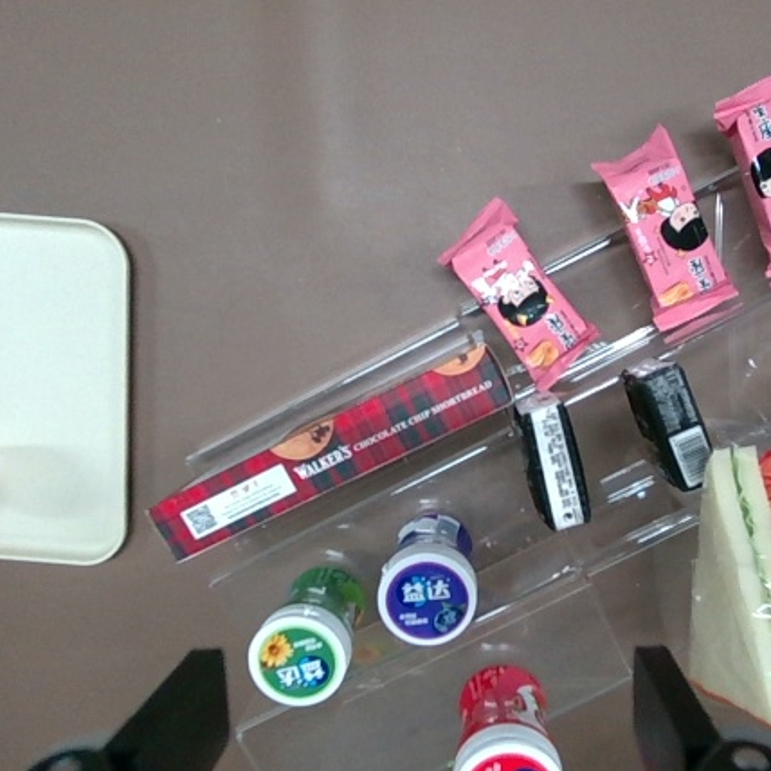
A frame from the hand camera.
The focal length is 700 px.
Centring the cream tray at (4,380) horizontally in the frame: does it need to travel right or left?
right
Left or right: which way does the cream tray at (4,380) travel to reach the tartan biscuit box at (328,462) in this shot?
right
